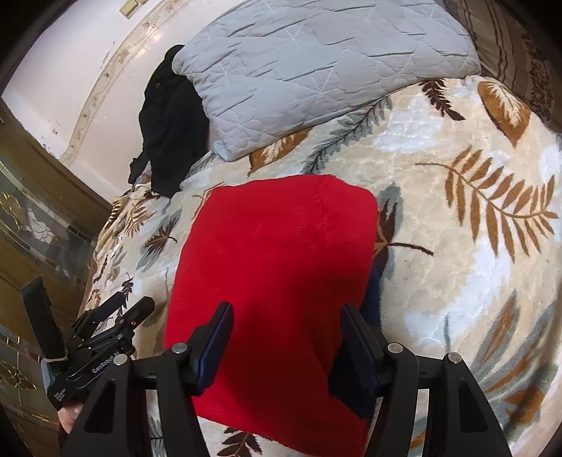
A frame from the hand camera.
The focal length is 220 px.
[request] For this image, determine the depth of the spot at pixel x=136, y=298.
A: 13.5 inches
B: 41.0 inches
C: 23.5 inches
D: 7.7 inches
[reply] A
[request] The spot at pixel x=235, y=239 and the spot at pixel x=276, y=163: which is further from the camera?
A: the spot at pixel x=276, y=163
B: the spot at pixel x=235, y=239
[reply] A
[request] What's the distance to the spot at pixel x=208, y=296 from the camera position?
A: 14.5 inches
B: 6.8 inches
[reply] B
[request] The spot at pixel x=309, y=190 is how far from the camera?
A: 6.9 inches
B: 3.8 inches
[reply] A
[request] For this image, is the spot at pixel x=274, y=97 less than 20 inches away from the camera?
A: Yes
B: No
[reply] A
